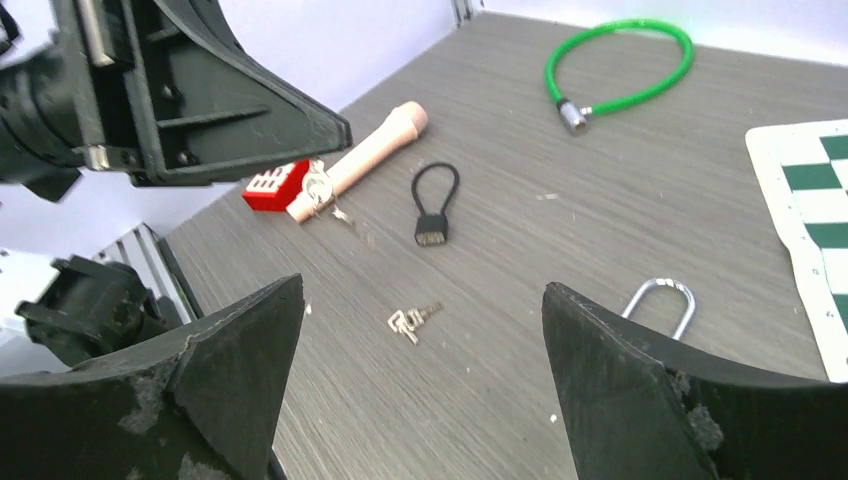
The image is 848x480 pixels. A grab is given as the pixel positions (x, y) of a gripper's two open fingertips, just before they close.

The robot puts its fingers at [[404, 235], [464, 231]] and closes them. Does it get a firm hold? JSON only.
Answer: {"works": true}

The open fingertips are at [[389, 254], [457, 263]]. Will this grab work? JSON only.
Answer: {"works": false, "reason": "misses"}

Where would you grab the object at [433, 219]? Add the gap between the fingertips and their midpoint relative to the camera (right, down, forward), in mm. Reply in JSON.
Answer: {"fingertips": [[411, 233], [457, 230]], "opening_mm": 55, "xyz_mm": [9, -11, 490]}

